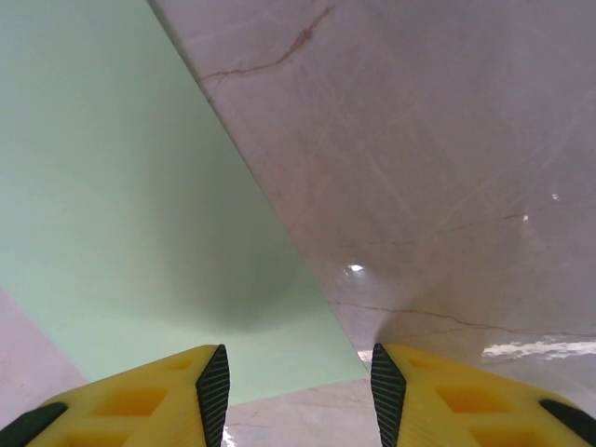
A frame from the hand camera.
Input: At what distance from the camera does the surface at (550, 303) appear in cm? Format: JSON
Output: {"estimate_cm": 7.5}
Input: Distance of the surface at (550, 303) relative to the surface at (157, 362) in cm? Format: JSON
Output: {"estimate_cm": 8.4}
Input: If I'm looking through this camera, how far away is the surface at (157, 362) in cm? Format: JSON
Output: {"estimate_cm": 7.8}
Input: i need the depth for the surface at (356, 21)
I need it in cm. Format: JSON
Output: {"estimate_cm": 6.1}
